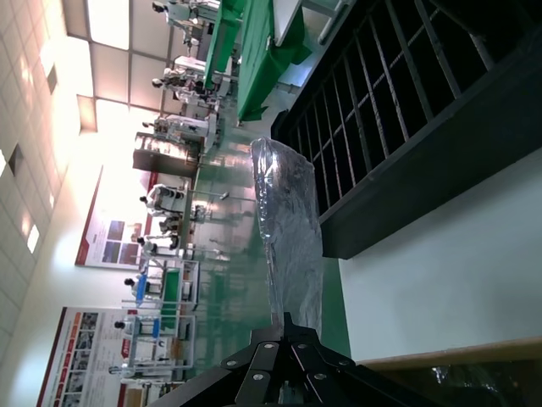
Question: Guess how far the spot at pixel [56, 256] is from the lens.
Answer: 7.30 meters

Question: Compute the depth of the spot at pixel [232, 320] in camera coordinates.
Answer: 4.41 meters

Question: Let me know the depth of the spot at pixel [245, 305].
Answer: 4.00 meters

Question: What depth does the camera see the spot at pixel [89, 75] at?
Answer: 7.54 meters

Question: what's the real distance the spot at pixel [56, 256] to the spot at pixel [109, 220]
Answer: 1.35 meters

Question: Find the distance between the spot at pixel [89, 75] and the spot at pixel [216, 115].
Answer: 3.34 meters

